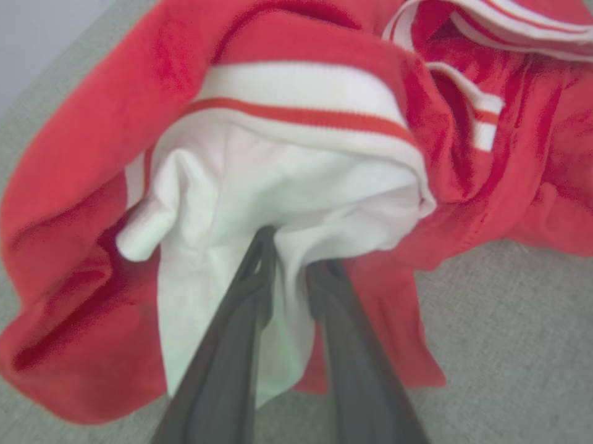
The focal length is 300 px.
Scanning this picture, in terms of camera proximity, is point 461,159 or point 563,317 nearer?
point 461,159

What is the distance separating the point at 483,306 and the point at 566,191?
0.186 ft

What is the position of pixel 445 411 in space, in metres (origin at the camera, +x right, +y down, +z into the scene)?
(0.060, 0.076, 0.119)

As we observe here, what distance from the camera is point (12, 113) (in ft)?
0.653

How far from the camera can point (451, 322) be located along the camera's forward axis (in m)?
0.127

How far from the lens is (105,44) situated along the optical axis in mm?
203

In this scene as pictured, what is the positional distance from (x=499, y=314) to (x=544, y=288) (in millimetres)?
25

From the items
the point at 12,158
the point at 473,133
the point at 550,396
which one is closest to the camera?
the point at 473,133

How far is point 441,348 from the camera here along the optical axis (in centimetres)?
12.4

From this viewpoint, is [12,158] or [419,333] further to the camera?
[12,158]

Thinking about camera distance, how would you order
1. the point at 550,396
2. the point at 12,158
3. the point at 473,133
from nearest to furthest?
the point at 473,133
the point at 550,396
the point at 12,158

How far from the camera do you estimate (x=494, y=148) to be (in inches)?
4.26

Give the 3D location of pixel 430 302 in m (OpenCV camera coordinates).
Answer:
(0.058, 0.035, 0.129)

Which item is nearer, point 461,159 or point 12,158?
point 461,159

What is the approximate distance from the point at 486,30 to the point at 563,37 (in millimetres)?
25

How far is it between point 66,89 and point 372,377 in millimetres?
246

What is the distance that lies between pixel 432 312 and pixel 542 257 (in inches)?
2.30

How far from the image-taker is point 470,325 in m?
0.126

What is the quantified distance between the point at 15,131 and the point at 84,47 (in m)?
0.075

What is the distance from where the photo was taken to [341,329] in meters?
0.067

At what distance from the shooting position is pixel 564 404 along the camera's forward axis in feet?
0.385

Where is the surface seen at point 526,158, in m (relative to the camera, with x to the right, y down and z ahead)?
(0.086, -0.024, 0.107)

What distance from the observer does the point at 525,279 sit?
0.129m
